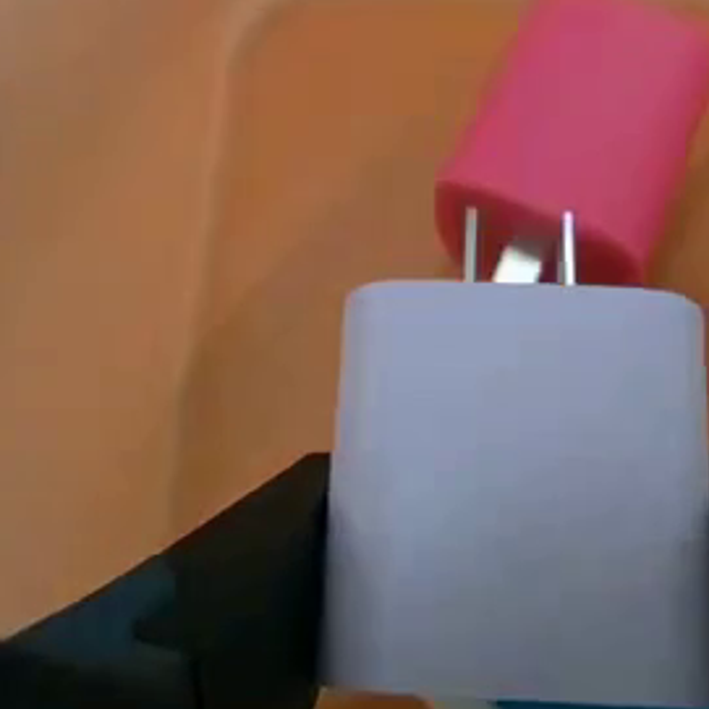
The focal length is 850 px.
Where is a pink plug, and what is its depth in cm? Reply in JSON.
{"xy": [566, 168], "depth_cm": 12.4}
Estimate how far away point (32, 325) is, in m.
0.157
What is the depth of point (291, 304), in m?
0.156
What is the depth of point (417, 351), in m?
0.092
